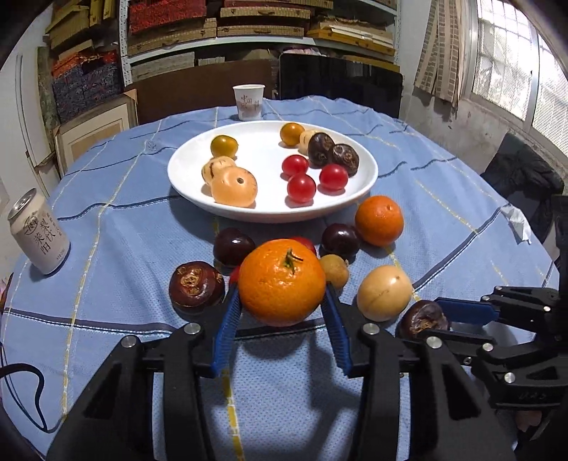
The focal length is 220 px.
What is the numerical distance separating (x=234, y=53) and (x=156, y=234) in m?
1.381

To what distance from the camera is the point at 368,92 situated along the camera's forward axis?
122.3 cm

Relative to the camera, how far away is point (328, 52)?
1.106m

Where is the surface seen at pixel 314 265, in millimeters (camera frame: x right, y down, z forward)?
(16, 15, 104)

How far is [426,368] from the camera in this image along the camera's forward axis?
0.170 feet

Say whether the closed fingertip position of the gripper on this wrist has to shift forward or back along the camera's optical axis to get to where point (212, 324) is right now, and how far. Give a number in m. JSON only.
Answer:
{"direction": "back", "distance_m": 0.048}

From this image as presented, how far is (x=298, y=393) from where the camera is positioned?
0.353 feet

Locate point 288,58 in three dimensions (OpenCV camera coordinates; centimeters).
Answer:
(4.4, -101.5, 96.1)

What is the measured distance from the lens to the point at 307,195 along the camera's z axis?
20.6 centimetres

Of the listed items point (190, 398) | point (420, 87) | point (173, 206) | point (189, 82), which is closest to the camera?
point (190, 398)

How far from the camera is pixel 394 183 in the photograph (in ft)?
0.900

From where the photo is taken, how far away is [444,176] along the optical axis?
0.303 meters

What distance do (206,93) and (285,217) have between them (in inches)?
49.25

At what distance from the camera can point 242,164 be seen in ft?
0.920

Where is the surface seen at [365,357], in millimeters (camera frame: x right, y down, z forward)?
(30, 44, 64)

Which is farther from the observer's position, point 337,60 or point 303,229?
point 337,60

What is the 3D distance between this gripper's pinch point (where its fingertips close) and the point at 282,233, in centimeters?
8.0

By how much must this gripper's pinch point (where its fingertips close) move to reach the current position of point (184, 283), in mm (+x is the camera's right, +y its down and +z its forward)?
(-67, 0, 8)

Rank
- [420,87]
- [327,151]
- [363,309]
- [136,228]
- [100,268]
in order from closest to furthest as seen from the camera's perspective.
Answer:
[363,309] < [100,268] < [136,228] < [327,151] < [420,87]

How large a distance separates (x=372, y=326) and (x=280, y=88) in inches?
53.52

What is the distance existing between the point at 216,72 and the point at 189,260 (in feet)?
4.197

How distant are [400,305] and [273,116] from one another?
498mm

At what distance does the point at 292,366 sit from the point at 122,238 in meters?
0.201

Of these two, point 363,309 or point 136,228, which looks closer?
point 363,309

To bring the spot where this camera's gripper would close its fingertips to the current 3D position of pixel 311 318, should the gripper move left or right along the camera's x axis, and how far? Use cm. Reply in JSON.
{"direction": "right", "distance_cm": 2.2}

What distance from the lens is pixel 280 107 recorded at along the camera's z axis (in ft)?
1.790

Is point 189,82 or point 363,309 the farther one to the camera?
point 189,82
